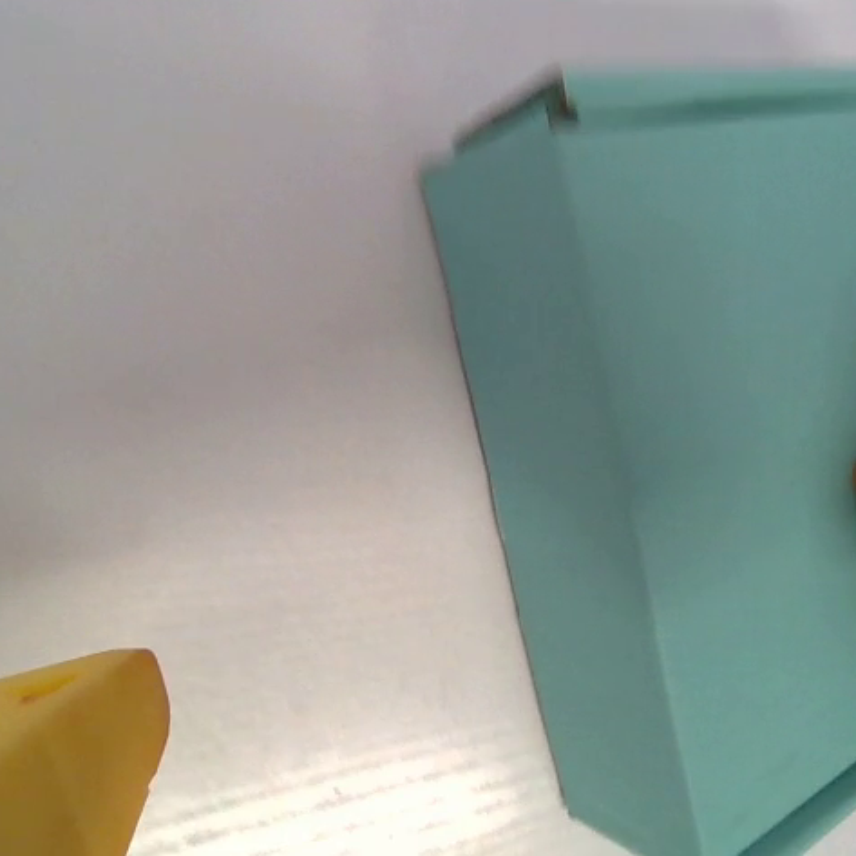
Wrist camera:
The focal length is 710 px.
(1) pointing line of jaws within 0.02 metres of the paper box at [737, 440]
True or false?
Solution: False
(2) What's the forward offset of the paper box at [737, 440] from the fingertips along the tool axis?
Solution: Approx. 0.050 metres
